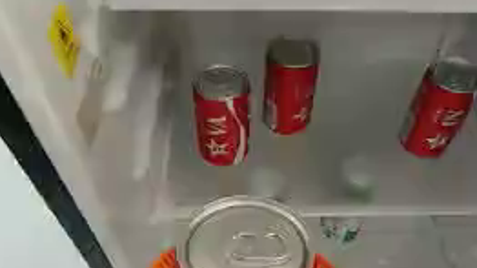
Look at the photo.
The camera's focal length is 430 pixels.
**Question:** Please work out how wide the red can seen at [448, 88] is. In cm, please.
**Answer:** 5 centimetres.

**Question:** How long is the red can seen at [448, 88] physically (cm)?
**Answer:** 11 centimetres.

